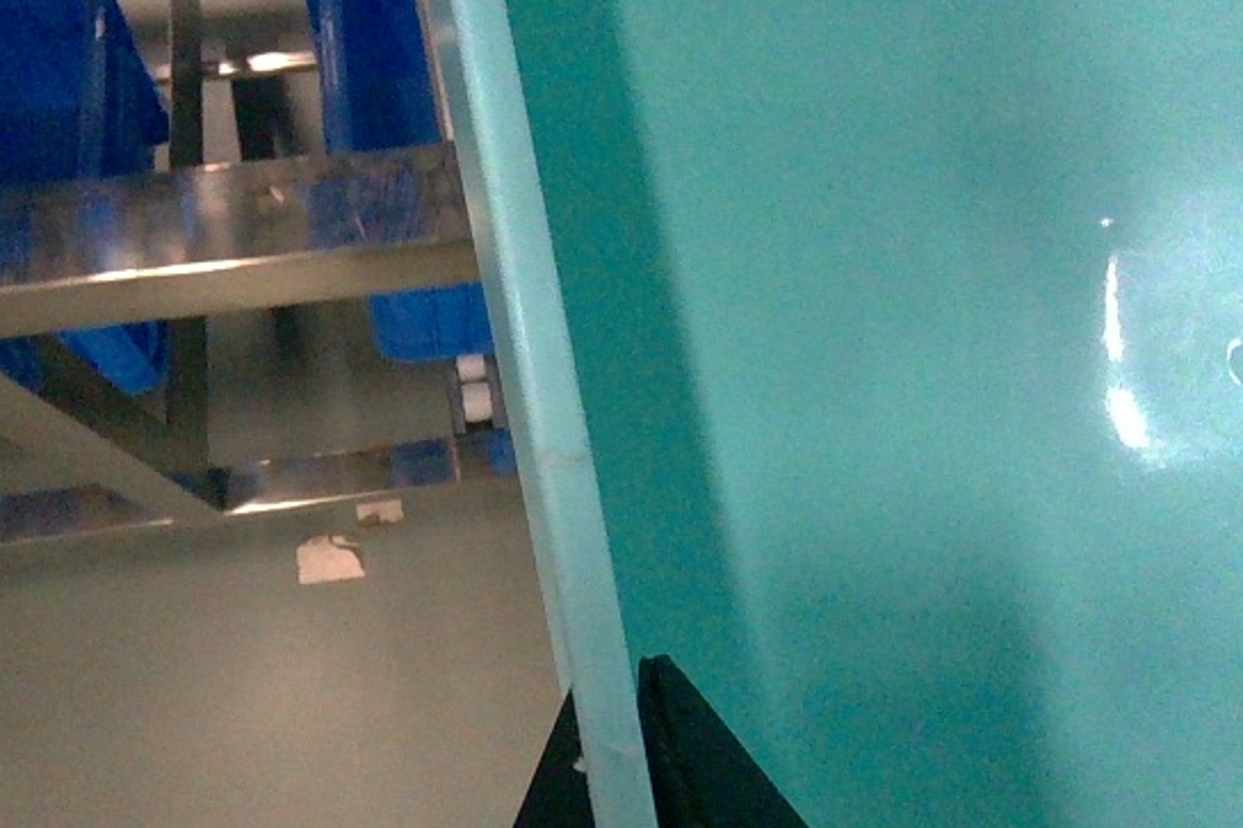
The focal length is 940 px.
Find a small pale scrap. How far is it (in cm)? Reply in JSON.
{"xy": [327, 557], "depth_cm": 89.1}
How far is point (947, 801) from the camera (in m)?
0.165
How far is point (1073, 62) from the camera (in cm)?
17.8
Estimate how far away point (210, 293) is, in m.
0.313
